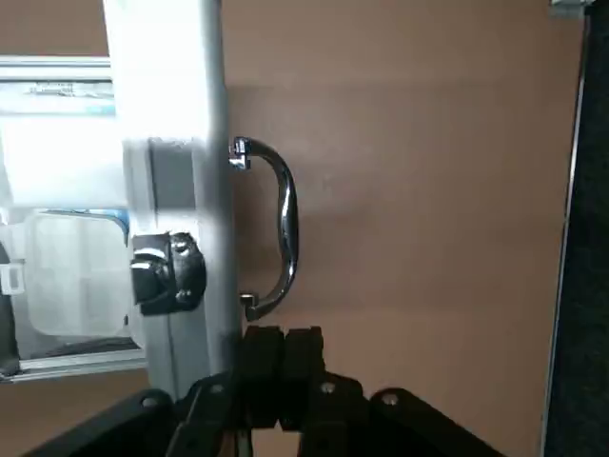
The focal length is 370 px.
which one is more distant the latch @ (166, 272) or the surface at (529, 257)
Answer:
The surface at (529, 257)
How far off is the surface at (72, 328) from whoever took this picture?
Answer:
13.2 inches
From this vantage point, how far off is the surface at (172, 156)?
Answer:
5.6 inches
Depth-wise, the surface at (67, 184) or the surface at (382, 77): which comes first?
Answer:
The surface at (67, 184)
